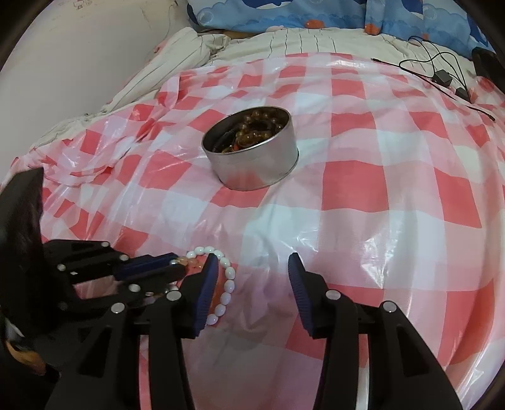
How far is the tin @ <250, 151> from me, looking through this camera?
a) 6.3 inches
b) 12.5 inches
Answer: a
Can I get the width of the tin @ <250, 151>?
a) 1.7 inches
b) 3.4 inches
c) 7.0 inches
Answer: b
